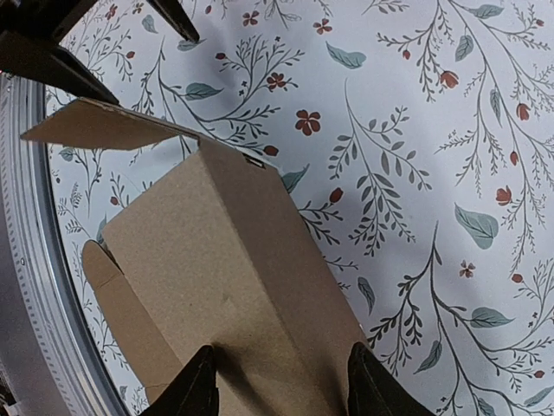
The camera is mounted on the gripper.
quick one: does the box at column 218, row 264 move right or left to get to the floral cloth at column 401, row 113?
right
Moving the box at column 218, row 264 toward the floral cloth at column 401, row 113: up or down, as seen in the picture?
up
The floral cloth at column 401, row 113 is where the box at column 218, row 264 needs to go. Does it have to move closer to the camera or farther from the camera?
farther
